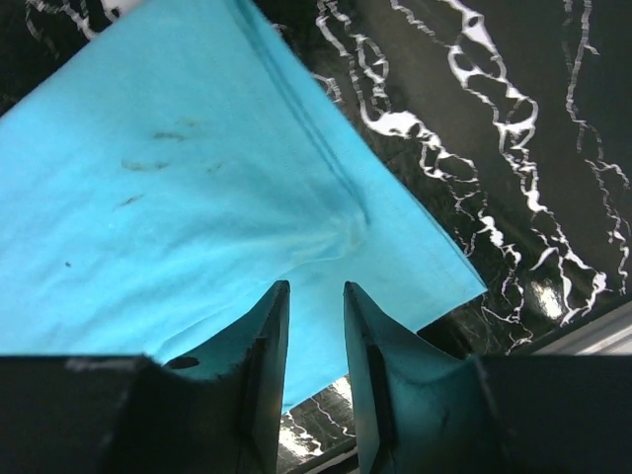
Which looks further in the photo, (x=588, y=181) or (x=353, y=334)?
(x=588, y=181)

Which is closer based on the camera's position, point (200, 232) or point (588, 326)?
point (200, 232)

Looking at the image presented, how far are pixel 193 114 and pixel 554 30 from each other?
0.662 feet

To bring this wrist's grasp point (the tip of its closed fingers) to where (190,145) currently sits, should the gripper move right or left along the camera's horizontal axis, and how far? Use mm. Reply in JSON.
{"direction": "left", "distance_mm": 69}

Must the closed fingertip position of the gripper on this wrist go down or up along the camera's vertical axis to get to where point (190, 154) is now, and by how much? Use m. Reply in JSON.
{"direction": "up", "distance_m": 0.067}

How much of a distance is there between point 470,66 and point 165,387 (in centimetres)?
22.9

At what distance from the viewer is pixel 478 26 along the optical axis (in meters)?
0.20

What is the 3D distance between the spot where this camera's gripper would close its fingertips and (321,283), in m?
0.12

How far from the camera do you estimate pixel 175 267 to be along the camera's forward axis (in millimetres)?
245

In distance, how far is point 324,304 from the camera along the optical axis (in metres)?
0.28

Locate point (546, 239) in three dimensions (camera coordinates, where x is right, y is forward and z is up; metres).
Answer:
(0.164, 0.278, 0.001)

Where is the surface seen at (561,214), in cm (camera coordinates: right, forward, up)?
(16.9, 26.9, 1.9)

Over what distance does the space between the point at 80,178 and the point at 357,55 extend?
0.16 m

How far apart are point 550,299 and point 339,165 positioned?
21.2 centimetres

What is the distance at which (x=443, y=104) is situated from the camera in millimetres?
220

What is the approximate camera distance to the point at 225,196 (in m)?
0.23

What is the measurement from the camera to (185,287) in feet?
0.83

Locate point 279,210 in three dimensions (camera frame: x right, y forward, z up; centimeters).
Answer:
(-2.4, 23.7, 1.9)

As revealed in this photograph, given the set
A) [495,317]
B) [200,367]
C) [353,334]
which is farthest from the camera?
[495,317]

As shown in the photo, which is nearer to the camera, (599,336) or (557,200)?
(557,200)

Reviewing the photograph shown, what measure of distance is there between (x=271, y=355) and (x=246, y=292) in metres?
0.17

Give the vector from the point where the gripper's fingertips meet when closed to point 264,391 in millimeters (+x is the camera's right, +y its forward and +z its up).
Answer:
(-10, -67, -13)

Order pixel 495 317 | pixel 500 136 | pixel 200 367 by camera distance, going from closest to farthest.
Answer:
1. pixel 200 367
2. pixel 500 136
3. pixel 495 317

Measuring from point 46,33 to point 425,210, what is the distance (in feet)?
0.73

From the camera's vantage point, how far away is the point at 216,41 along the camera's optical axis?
19.0 cm

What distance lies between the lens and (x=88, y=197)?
0.22 metres

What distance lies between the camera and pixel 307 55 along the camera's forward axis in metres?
0.20
